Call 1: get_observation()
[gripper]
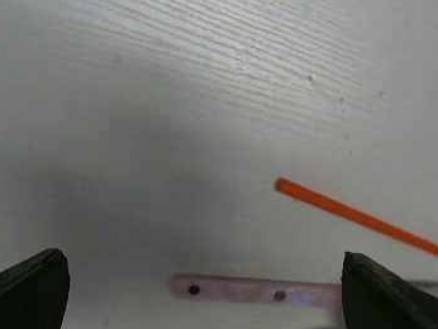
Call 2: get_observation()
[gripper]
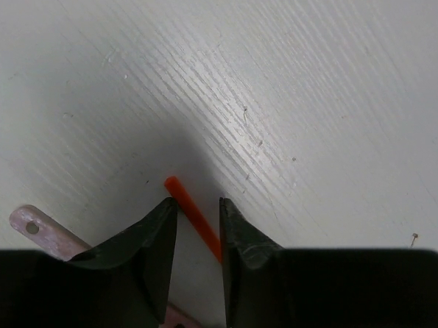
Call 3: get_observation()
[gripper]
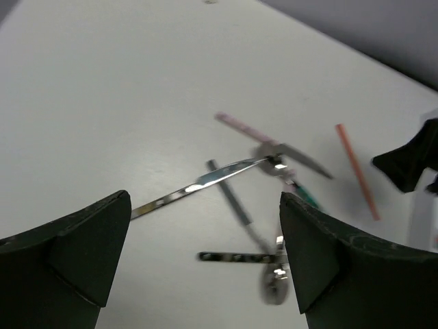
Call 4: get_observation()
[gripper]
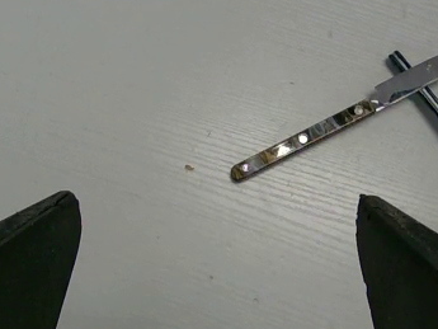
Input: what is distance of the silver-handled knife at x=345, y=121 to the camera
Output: About 36.7 cm.
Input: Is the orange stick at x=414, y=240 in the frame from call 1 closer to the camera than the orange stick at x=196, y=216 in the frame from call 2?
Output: No.
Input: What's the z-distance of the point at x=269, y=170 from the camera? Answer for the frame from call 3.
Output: About 45.1 cm.
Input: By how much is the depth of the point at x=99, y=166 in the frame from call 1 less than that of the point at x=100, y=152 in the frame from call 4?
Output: 12.8 cm.
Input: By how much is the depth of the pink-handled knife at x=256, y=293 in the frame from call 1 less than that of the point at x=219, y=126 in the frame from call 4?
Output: 11.2 cm.
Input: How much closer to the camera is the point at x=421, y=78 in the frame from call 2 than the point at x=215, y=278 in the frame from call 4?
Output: 19.2 cm.
